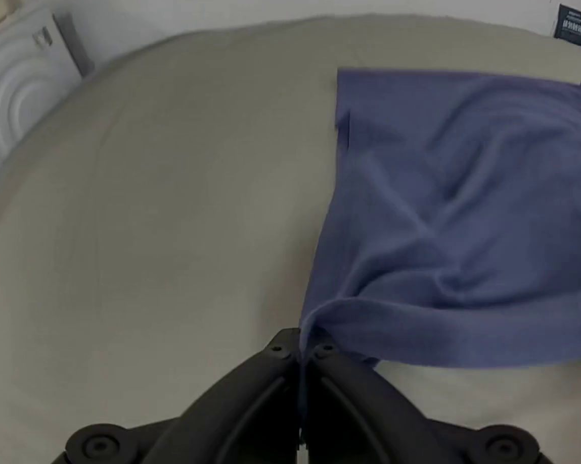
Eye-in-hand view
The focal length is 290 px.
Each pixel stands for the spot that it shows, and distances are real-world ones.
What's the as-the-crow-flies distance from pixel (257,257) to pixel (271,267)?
1.7 cm
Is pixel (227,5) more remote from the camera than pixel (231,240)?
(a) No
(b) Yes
(b)
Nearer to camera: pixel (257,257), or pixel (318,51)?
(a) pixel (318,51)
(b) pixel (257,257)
(b)
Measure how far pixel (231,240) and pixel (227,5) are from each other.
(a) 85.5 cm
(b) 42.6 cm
(a)
